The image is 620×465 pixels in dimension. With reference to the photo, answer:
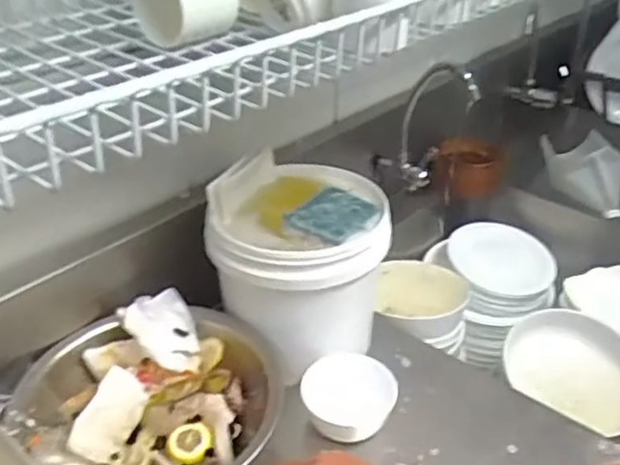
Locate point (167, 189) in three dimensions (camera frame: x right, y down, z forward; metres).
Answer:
(-0.179, -0.054, 0.825)

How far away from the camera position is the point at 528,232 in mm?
1236

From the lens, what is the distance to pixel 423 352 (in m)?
0.858

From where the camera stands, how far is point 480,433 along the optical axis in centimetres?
74.8

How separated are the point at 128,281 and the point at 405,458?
393 millimetres

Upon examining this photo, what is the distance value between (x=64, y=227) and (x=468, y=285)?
671 millimetres

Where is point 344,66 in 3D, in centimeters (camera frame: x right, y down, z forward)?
(2.8, -13.2, 51.0)

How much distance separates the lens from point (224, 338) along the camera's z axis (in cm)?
78.0

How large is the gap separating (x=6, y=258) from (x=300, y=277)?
322 millimetres

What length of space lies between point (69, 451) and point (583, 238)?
3.245 ft

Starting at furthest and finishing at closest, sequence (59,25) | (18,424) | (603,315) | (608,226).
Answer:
(608,226) → (603,315) → (18,424) → (59,25)

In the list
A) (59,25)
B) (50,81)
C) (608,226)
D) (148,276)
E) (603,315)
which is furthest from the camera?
(608,226)

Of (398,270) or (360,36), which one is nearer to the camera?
(360,36)

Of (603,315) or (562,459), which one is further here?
(603,315)

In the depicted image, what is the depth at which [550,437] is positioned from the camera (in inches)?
29.12

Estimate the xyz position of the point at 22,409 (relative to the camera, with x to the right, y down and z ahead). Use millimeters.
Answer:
(-287, 177, 666)

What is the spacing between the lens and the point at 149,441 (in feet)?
2.345

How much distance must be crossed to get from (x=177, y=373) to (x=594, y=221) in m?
0.881

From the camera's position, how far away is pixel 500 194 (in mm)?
1225

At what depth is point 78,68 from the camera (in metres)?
0.498

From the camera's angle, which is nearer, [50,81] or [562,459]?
[50,81]

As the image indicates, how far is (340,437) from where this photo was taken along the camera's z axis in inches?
28.31

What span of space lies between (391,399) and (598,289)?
0.511 m
